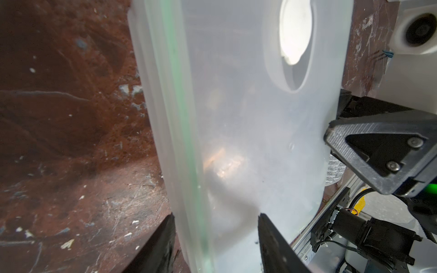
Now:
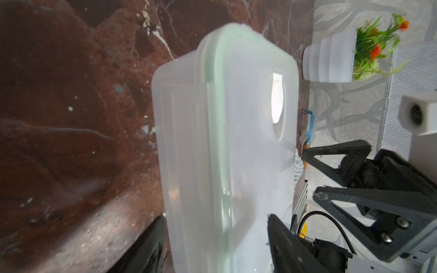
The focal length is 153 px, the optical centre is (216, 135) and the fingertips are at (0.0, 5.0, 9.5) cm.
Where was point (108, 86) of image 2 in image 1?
[68, 41]
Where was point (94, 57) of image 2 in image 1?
[41, 6]
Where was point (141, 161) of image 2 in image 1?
[126, 124]
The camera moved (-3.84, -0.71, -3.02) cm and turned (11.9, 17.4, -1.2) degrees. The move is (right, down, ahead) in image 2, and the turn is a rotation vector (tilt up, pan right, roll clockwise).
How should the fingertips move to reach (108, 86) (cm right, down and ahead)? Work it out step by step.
In image 1: (68, 41)
Lens distortion: small
With the camera's turn undone = (68, 41) rotated by (-11.9, -17.4, 1.2) degrees = (-27, 46)
Parallax in x = -27 - 108 = -135 px
Pixels from centre = -27 - 216 = -243 px
Depth = (focal length * move right - pixels from centre * move ahead) / parallax = (153 * (-3.84) - (-243) * (-3.02)) / (-135) = (-587.52 - 733.86) / (-135) = -1321.38 / (-135) = 9.8 cm
Right of the camera ≈ -7.0 cm
Down from the camera ≈ -3.0 cm
Offset = (right, down, depth) - fingertips = (-7.0, -3.0, 9.8) - (0.0, 5.0, 9.5) = (-7.0, -8.0, 0.3) cm
Would the fingertips close on that exact spot? no
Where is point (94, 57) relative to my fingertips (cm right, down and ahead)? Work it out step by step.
In image 1: (41, 6)
Lens distortion: small
With the camera's turn undone = (41, 6) rotated by (-11.9, -17.4, 1.2) degrees = (-62, -1)
Parallax in x = -62 - 94 = -156 px
Pixels from centre = -62 - 216 = -278 px
Depth = (focal length * move right - pixels from centre * move ahead) / parallax = (153 * (-3.84) - (-278) * (-3.02)) / (-156) = (-587.52 - 839.56) / (-156) = -1427.08 / (-156) = 9.1 cm
Right of the camera ≈ -7.3 cm
Down from the camera ≈ -4.4 cm
Offset = (right, down, depth) - fingertips = (-7.3, -4.4, 9.1) - (0.0, 5.0, 9.5) = (-7.3, -9.4, -0.4) cm
Would the fingertips close on that exact spot? no
